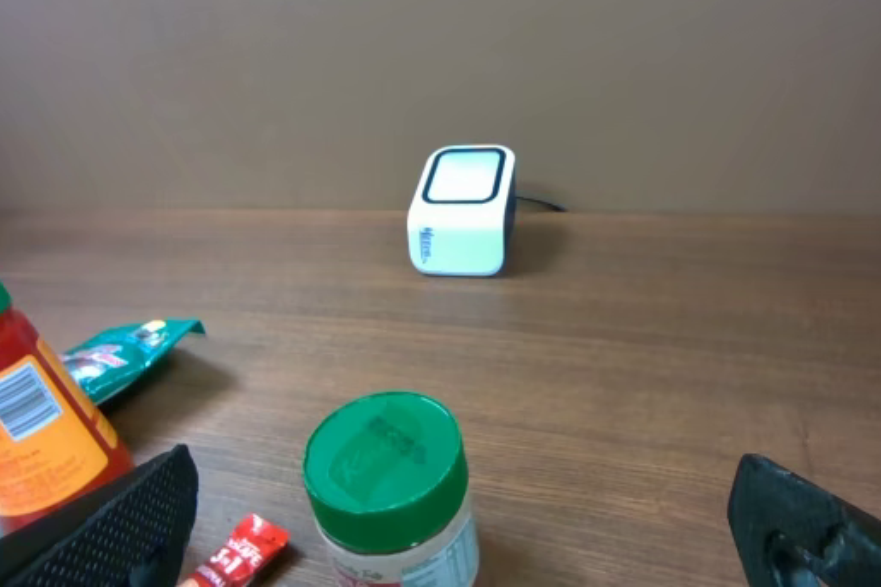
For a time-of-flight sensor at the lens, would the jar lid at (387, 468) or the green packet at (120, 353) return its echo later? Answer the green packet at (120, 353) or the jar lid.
the green packet
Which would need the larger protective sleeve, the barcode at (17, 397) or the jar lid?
the jar lid
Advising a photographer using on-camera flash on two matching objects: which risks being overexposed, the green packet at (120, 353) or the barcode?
the barcode
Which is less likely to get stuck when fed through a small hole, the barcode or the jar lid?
the barcode
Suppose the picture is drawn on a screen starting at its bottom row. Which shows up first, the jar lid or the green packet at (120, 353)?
the jar lid
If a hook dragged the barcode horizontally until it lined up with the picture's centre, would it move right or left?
right
